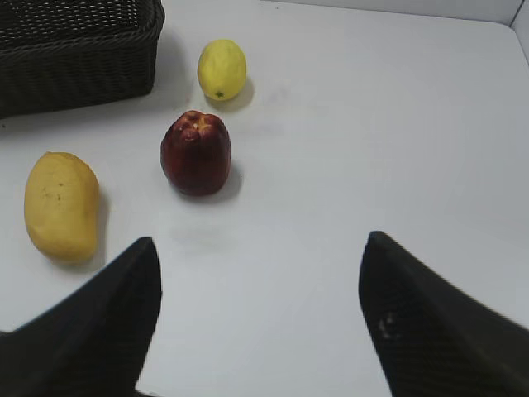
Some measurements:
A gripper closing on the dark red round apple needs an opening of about 6.5cm.
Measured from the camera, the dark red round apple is 36.5cm away.
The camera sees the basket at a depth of 40.3cm.
